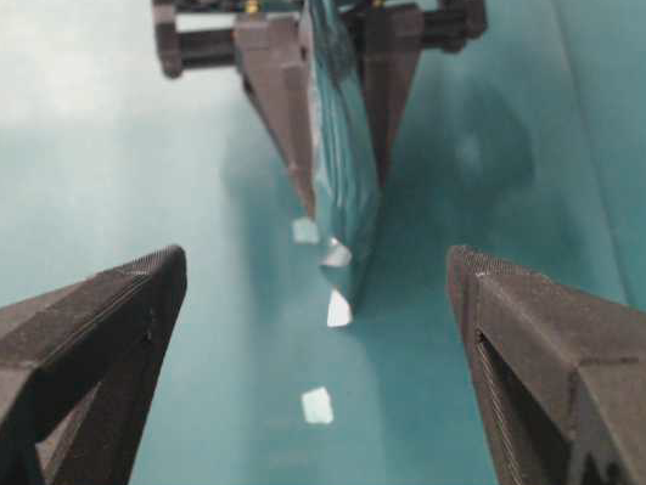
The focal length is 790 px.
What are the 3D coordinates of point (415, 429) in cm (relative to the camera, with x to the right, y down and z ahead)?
(4.1, 8.2, 34.8)

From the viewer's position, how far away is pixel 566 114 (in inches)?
15.75

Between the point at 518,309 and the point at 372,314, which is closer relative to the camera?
the point at 518,309

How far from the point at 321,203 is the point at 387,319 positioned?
142mm

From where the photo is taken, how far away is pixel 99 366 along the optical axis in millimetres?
114

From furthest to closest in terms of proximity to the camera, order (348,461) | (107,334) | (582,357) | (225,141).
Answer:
1. (225,141)
2. (348,461)
3. (107,334)
4. (582,357)

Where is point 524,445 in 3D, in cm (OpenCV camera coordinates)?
(3.0, 3.1, 12.0)

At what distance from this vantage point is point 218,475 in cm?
34.5

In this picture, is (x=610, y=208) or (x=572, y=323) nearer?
(x=572, y=323)

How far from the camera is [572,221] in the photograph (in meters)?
0.379

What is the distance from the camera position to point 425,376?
35.6 centimetres

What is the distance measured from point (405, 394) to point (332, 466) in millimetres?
45

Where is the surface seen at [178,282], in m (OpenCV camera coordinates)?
(-0.028, 0.008, 0.152)

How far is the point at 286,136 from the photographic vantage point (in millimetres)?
339

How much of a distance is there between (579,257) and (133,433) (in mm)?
288

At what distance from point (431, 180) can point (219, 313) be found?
122 mm

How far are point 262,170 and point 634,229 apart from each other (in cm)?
18.2

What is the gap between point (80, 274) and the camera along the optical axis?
38.1 cm

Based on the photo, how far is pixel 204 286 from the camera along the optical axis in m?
0.376

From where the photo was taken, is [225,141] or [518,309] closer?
[518,309]

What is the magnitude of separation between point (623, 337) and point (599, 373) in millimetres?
12

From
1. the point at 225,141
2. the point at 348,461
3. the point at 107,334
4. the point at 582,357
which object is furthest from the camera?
the point at 225,141

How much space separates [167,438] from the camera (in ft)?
1.154
